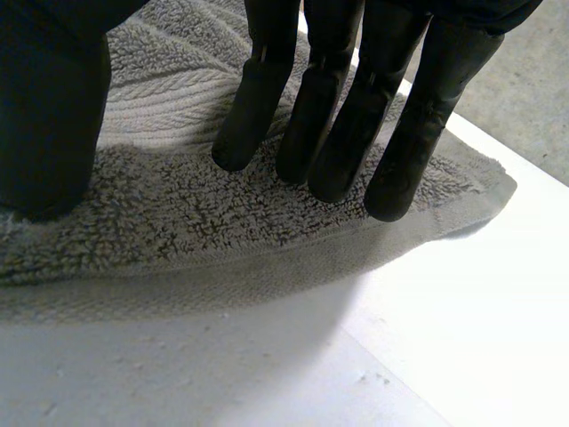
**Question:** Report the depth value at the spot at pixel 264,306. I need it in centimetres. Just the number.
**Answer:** 10.4

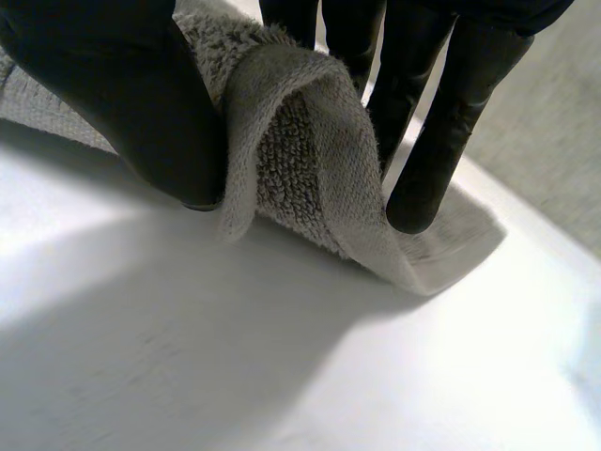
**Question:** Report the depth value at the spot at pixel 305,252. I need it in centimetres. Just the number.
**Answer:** 17.5

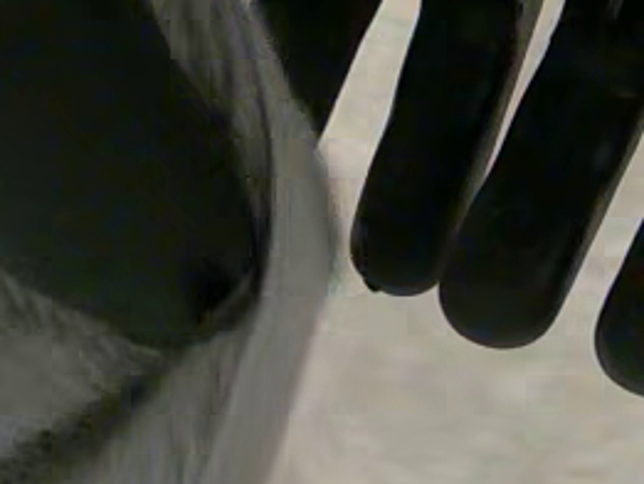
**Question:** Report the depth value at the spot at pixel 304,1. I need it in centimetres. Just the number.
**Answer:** 14.2

